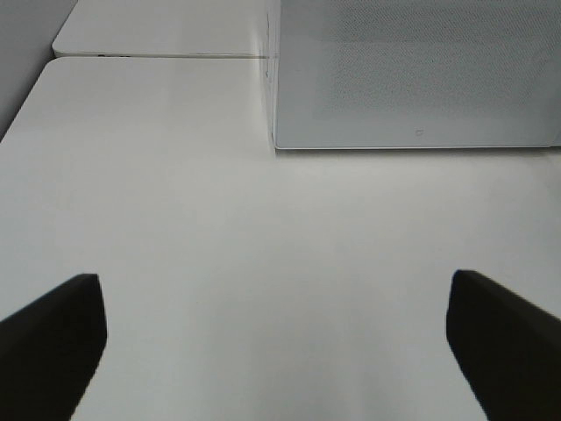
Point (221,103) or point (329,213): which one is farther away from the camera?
Point (221,103) is deeper.
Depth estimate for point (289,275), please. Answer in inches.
About 16.5 inches.
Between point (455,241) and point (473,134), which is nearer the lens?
Point (455,241), I think.
